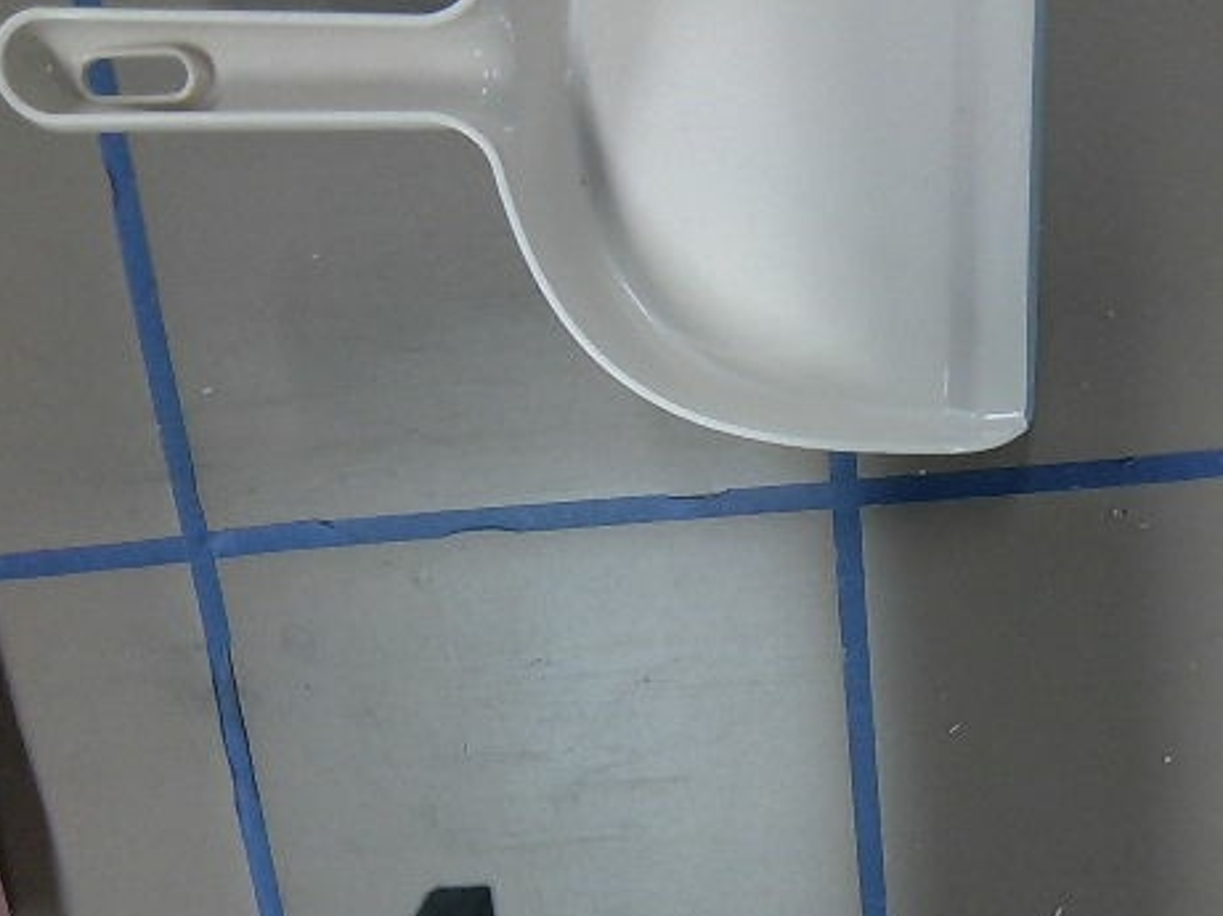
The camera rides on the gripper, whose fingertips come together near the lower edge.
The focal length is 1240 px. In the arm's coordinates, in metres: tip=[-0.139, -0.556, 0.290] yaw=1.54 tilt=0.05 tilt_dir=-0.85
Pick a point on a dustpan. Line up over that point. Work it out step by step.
Dustpan: at (768, 163)
Where the gripper would land: (862, 504)
Gap right in the picture ≈ -0.031 m
Gap up in the picture ≈ 0.115 m
Picture right, in the arm's axes = (cos(yaw), sin(yaw)) = (cos(1.54), sin(1.54)) = (0.031, 1.000)
Picture up, in the arm's axes = (-sin(yaw), cos(yaw)) = (-1.000, 0.031)
Move = gap right · picture right + gap up · picture up = -0.031 · (0.031, 1.000) + 0.115 · (-1.000, 0.031) = (-0.116, -0.027) m
Goal = tip + move = (-0.139, -0.556) + (-0.116, -0.027) = (-0.255, -0.583) m
Length of the move = √((-0.116)² + (-0.027)²) = 0.119 m
Lined up already (within 0.02 m)? 0.119 ≥ 0.02, so no
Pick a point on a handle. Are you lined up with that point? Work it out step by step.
Handle: at (248, 70)
Where the gripper would land: (862, 504)
Gap right in the picture ≈ -0.167 m
Gap up in the picture ≈ 0.136 m
Picture right, in the arm's axes = (cos(yaw), sin(yaw)) = (cos(1.54), sin(1.54)) = (0.031, 1.000)
Picture up, in the arm's axes = (-sin(yaw), cos(yaw)) = (-1.000, 0.031)
Move = gap right · picture right + gap up · picture up = -0.167 · (0.031, 1.000) + 0.136 · (-1.000, 0.031) = (-0.141, -0.163) m
Goal = tip + move = (-0.139, -0.556) + (-0.141, -0.163) = (-0.280, -0.719) m
Length of the move = √((-0.141)² + (-0.163)²) = 0.216 m
Lined up (within 0.02 m)? 0.216 ≥ 0.02, so no
